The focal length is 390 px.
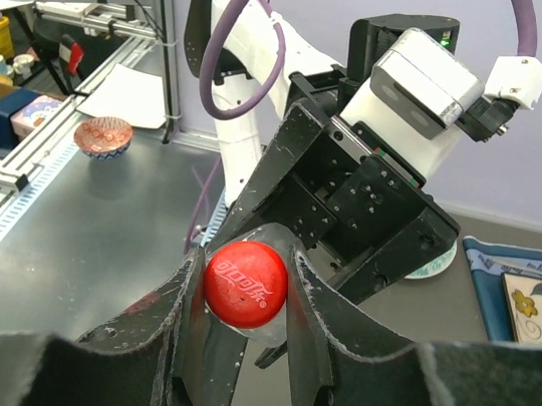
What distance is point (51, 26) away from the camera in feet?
4.11

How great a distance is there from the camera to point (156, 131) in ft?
3.02

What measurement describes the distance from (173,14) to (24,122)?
90.3 cm

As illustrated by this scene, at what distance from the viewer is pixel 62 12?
3.968 feet

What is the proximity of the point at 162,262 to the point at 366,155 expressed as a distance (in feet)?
1.80

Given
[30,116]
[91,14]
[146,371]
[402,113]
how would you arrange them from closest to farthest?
[146,371] → [402,113] → [91,14] → [30,116]

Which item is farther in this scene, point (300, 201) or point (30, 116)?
point (30, 116)

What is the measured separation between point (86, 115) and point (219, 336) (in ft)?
3.23

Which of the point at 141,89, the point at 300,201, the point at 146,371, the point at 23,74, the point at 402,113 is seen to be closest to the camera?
the point at 146,371

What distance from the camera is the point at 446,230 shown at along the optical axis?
0.20 meters

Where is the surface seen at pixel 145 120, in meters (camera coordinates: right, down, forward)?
(-0.299, -0.195, 0.923)

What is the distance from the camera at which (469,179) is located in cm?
86.6

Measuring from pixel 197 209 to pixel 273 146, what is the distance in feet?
1.86

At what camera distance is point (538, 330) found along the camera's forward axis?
666 millimetres

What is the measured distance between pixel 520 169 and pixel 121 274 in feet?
2.65

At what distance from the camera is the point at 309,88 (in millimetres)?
332

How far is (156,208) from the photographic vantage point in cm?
76.9

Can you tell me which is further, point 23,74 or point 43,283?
point 23,74

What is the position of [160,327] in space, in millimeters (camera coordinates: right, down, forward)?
(-22, 24, 76)

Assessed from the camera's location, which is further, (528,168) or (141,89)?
(141,89)

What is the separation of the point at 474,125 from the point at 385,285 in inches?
3.57

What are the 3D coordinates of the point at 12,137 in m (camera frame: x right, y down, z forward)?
(-0.934, -0.236, 1.380)

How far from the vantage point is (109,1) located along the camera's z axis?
0.70 meters
